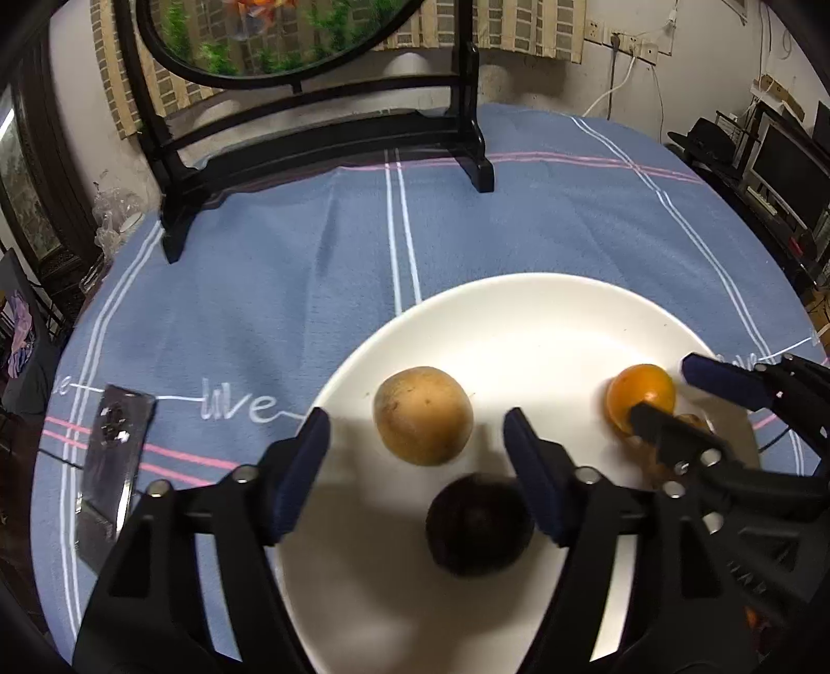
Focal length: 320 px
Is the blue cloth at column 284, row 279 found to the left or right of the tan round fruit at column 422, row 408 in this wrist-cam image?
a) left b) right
a
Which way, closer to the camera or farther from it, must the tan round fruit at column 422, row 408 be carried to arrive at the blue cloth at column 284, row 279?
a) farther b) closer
a
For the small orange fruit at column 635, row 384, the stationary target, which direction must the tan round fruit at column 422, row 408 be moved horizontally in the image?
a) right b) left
a
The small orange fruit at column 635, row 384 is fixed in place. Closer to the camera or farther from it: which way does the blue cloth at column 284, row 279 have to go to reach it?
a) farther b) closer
b
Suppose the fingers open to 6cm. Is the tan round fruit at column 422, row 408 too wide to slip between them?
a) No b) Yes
a
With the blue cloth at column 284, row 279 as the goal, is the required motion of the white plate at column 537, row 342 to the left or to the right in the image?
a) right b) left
b
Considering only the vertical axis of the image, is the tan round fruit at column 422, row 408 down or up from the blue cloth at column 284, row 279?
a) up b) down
b
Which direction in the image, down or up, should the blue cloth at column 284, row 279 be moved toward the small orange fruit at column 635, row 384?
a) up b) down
b
